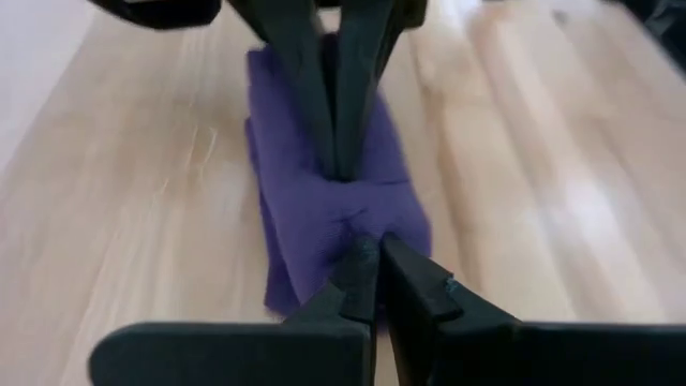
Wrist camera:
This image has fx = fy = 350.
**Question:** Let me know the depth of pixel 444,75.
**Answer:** Approximately 22.5 cm.

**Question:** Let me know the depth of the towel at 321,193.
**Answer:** Approximately 11.3 cm.

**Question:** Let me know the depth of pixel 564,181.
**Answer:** Approximately 19.0 cm.

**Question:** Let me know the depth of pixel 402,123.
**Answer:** Approximately 19.3 cm.

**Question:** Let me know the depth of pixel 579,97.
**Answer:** Approximately 23.8 cm.

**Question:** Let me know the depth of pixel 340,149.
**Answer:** Approximately 11.8 cm.

